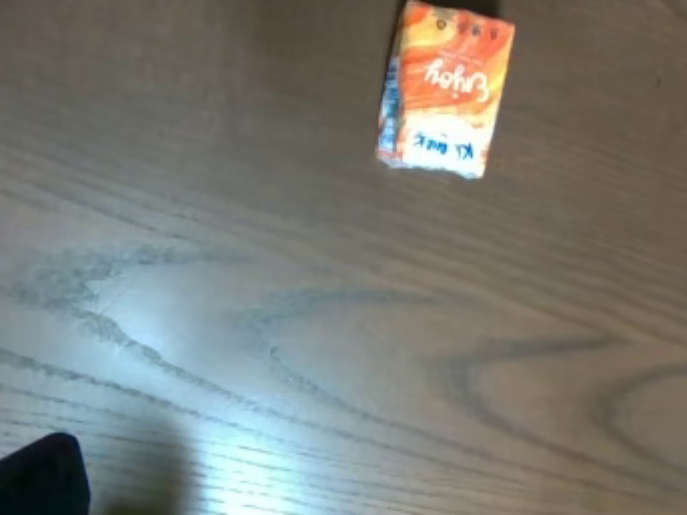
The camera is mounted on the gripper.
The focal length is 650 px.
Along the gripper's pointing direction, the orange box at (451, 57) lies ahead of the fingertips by 23.3 centimeters.
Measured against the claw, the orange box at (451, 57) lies right.
